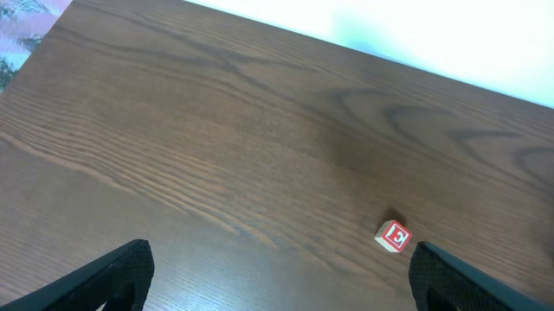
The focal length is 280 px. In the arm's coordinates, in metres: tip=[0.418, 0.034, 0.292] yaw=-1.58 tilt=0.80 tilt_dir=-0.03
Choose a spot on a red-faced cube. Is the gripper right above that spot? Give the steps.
Red-faced cube: at (393, 236)
Spot straight below the gripper: (273, 255)
Error right in the picture ≈ 0.154 m
Error up in the picture ≈ 0.023 m
Picture right, in the arm's axes = (cos(yaw), sin(yaw)) = (cos(-1.58), sin(-1.58)) = (-0.009, -1.000)
Picture up, in the arm's axes = (-sin(yaw), cos(yaw)) = (1.000, -0.009)
Move = error right × picture right + error up × picture up = 0.154 × (-0.009, -1.000) + 0.023 × (1.000, -0.009) = (0.022, -0.154) m
New position = tip + move = (0.418, 0.034) + (0.022, -0.154) = (0.440, -0.120) m
Length of the move = √(0.022² + (-0.154)²) = 0.156 m
Lined up (within 0.02 m)? 0.156 ≥ 0.02, so no
